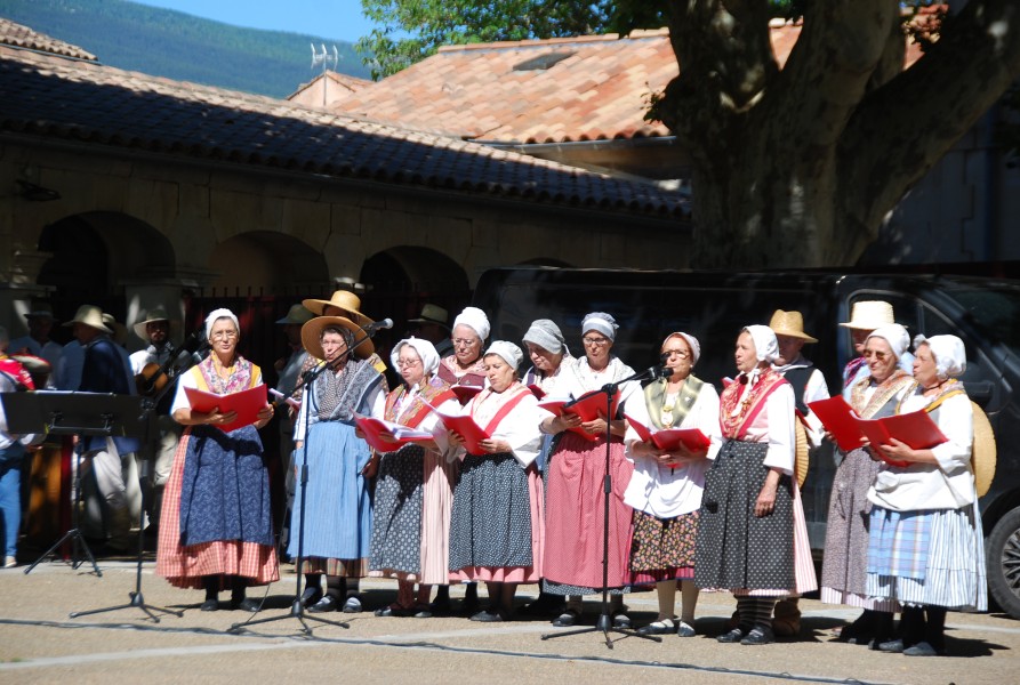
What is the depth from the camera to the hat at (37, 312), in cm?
2880.0
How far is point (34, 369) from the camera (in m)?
24.835
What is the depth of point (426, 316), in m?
27.730
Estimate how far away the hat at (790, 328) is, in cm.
2130.0
